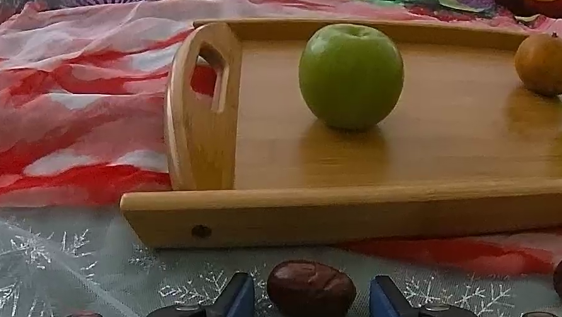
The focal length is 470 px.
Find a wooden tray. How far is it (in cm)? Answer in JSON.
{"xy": [444, 192], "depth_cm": 18.4}
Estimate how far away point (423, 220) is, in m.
0.187
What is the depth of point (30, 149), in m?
0.236
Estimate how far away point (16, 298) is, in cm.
15.0
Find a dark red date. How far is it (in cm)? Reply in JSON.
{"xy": [312, 291], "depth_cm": 15.3}
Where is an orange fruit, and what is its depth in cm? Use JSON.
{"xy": [548, 67], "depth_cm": 30.2}
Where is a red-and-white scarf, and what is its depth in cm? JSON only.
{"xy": [3, 116], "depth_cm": 24.2}
